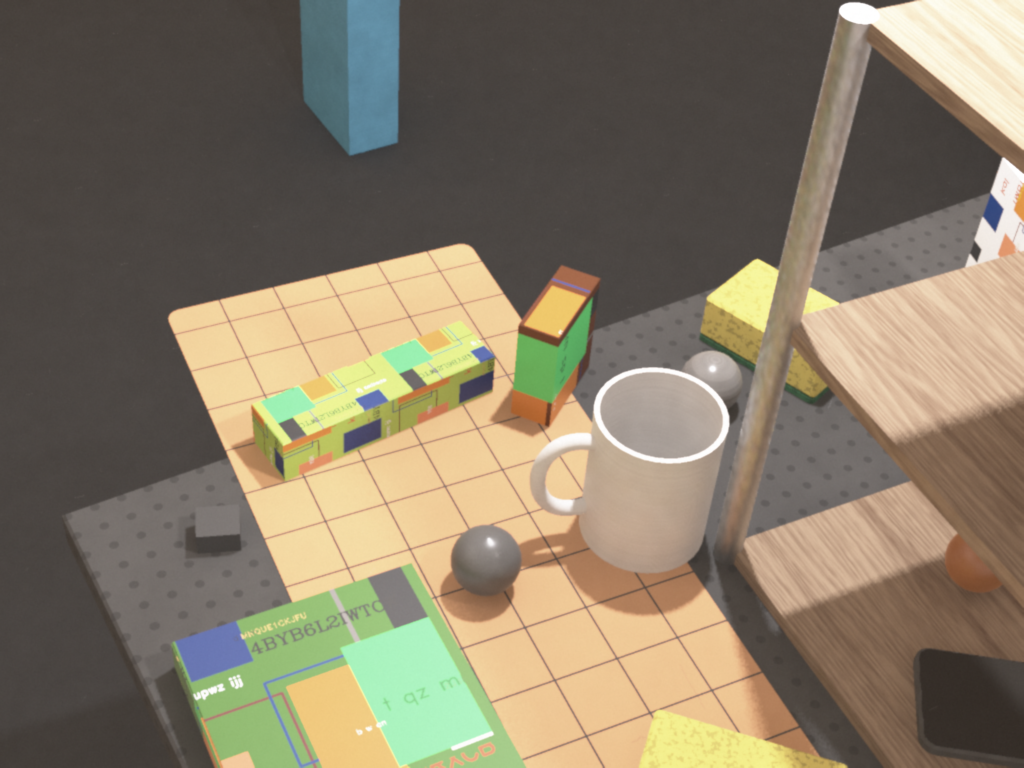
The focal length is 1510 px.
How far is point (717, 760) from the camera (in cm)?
80.7
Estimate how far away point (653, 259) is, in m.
2.243
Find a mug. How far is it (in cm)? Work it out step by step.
Pixel: (636, 489)
Edges: (585, 541), (713, 391)
Size in pixels = sqrt((713 - 585)^2 + (541 - 391)^2) = 197 px
Real size: about 12.3 cm
Distance from the camera = focal length * real size / size in pixels = 1510 * 12.3 / 197 = 94.3 cm
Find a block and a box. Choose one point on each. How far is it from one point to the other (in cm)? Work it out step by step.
Block: at (218, 529), depth: about 91.7 cm
Box: at (372, 399), depth: about 97.9 cm
Gap in the image plane: about 11.8 cm
Depth gap = 97.9 - 91.7 = 6.2 cm
Straight-line distance = sqrt(gap in the image plane^2 + depth gap^2) = sqrt(11.8^2 + 6.2^2) = 13.3 cm
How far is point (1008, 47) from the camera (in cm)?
67.4
